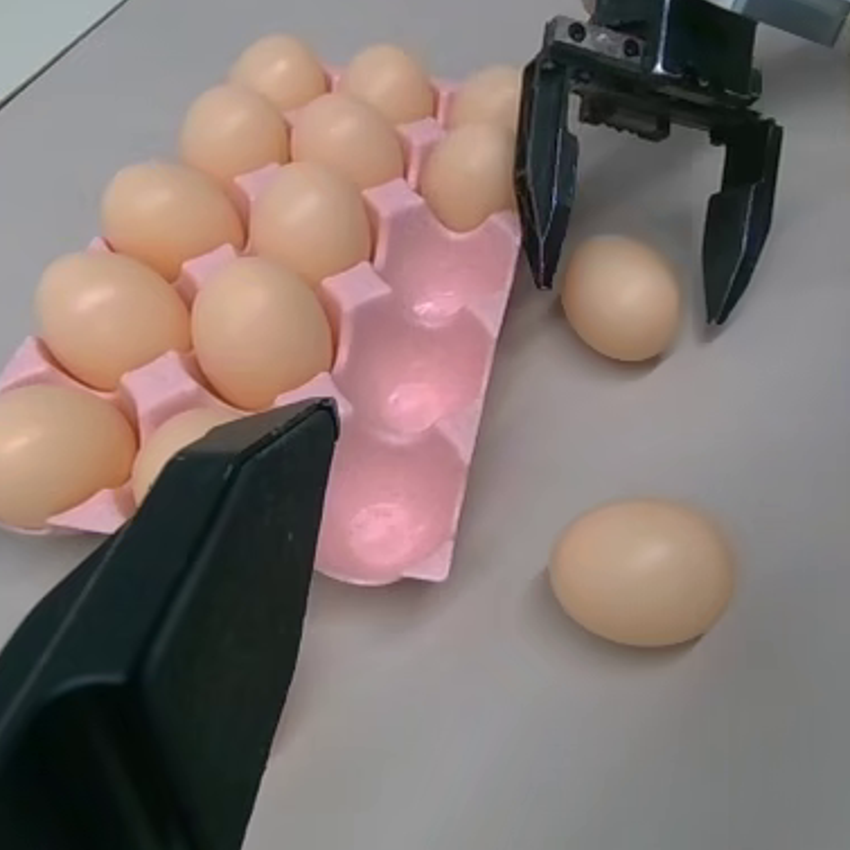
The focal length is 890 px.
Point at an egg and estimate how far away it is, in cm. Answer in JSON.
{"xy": [641, 571], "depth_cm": 21.9}
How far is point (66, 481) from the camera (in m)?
0.220
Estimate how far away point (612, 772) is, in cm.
21.4
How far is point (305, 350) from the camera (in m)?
0.251
